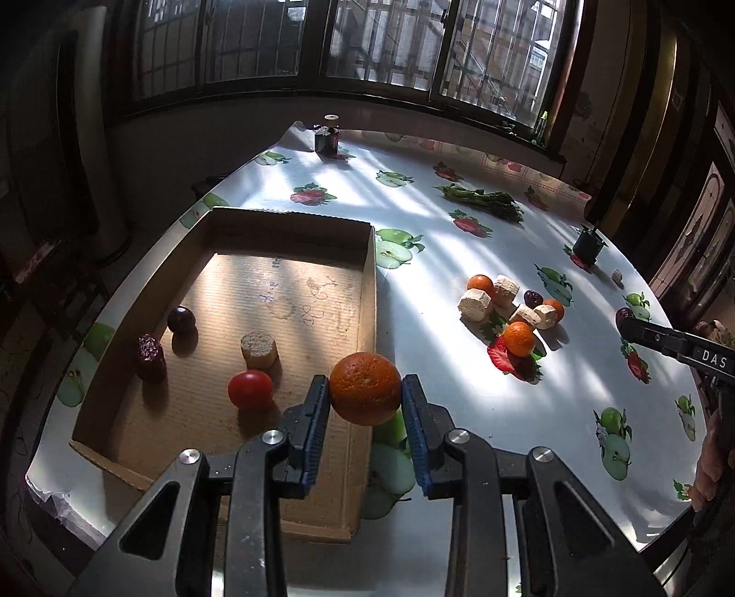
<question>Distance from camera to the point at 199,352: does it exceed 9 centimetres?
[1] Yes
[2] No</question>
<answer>1</answer>
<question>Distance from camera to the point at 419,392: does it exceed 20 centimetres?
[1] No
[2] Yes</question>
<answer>1</answer>
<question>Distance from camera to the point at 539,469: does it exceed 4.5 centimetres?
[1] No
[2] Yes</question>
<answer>2</answer>
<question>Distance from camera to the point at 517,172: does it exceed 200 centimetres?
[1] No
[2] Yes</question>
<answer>1</answer>
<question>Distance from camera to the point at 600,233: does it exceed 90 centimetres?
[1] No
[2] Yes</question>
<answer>1</answer>
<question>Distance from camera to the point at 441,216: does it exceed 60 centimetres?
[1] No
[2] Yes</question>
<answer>1</answer>
